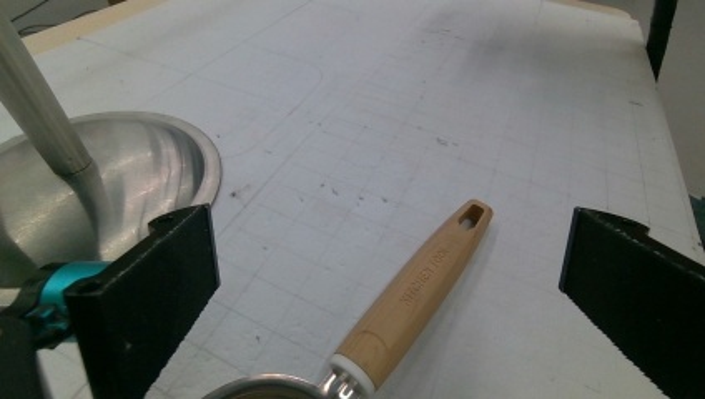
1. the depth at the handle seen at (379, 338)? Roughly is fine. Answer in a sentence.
The handle seen at (379, 338) lies at roughly 0.14 m from the camera.
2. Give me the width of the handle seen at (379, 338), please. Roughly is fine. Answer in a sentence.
Edge to edge, the handle seen at (379, 338) spans 0.02 m.
